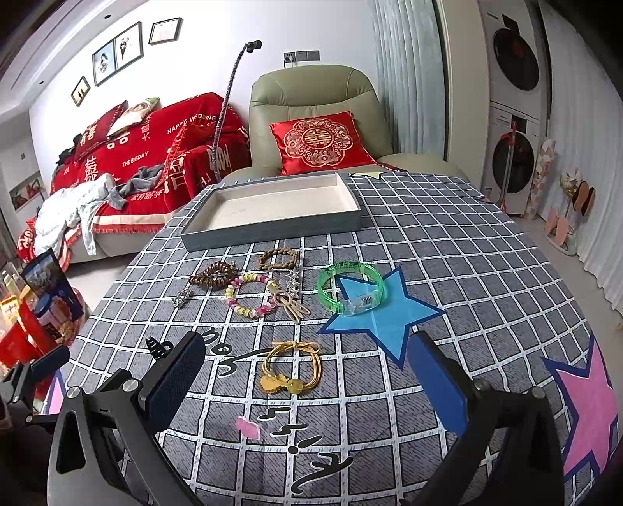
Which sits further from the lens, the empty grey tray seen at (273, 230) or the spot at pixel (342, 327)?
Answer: empty grey tray seen at (273, 230)
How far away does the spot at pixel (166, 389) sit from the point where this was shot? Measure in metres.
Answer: 0.067
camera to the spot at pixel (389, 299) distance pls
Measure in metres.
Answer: 0.251
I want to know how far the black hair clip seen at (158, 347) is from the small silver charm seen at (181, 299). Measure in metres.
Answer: 0.093
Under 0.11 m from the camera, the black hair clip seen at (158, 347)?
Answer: no
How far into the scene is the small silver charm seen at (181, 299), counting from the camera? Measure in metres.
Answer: 0.279
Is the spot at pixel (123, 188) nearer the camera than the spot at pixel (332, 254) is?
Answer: no
